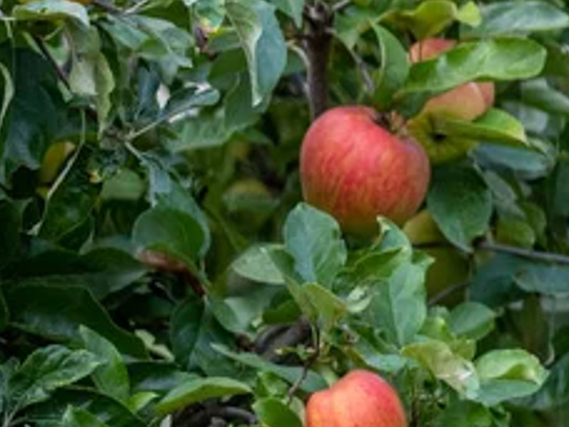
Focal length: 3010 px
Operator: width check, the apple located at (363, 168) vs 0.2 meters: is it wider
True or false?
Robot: False.
